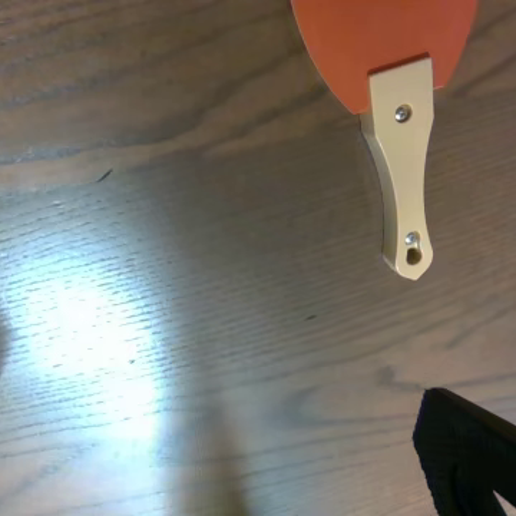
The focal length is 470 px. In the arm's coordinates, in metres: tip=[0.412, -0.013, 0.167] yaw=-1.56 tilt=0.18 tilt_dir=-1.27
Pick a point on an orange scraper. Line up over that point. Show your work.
Orange scraper: pixel (384, 43)
Spot straight below the gripper: (138, 201)
Error right in the picture ≈ 0.124 m
Error up in the picture ≈ 0.081 m
Picture right, in the arm's axes = (cos(yaw), sin(yaw)) = (cos(-1.56), sin(-1.56)) = (0.011, -1.000)
Picture up, in the arm's axes = (-sin(yaw), cos(yaw)) = (1.000, 0.011)
Move = error right × picture right + error up × picture up = 0.124 × (0.011, -1.000) + 0.081 × (1.000, 0.011) = (0.082, -0.123) m
Goal = tip + move = (0.412, -0.013) + (0.082, -0.123) = (0.494, -0.136) m
Length of the move = √(0.082² + (-0.123)²) = 0.148 m
Lined up before moving (within 0.02 m)? 0.148 ≥ 0.02, so no
